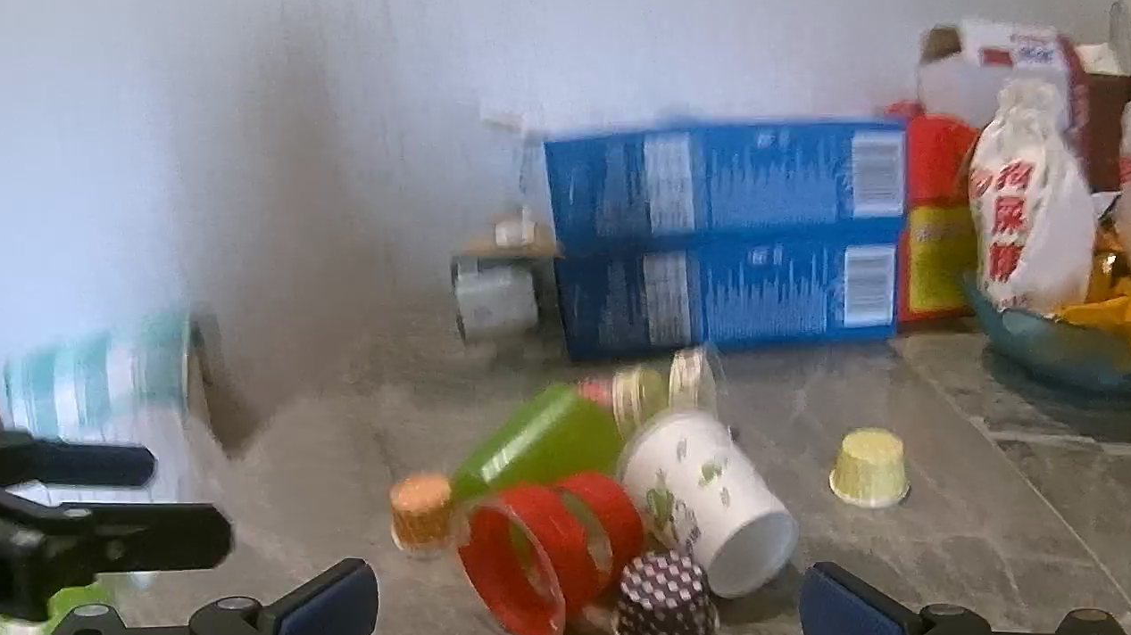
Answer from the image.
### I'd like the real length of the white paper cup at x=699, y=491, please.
About 101 millimetres

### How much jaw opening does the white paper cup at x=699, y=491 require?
About 57 millimetres

